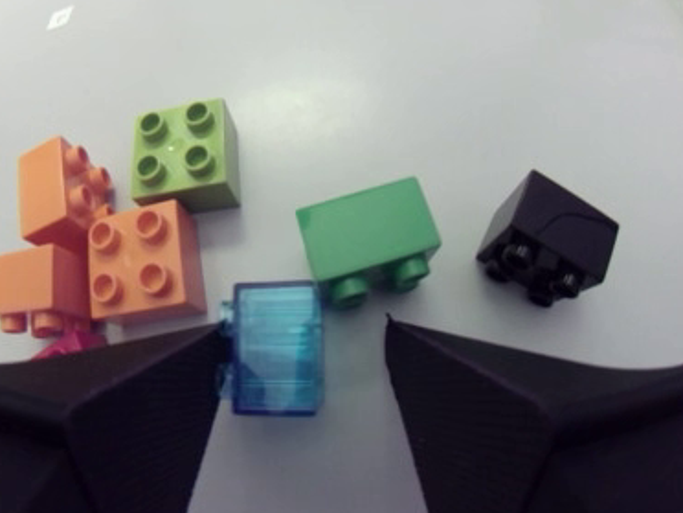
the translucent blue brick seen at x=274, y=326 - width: 19 mm
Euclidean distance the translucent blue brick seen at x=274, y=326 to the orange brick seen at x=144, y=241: 50 mm
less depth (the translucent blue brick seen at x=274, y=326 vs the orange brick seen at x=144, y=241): The translucent blue brick
